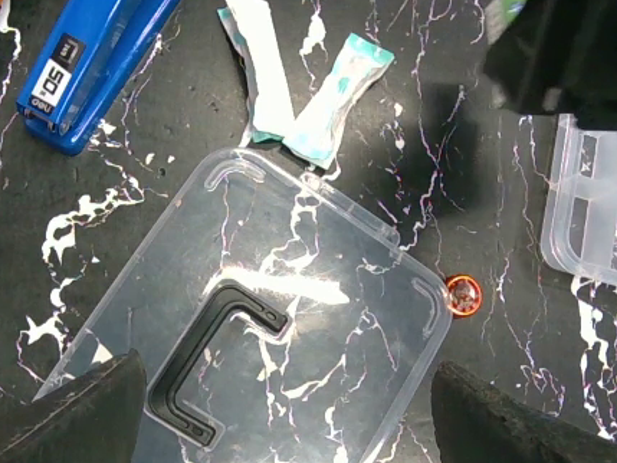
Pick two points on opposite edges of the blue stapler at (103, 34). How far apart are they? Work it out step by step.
True span ≈ 4.9 cm
Opposite edges: (64, 9), (140, 58)
Span in pixels = √((140 - 64)² + (58 - 9)²) = 90 px
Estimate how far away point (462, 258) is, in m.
0.347
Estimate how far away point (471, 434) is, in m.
0.116
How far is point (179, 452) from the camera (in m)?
0.305
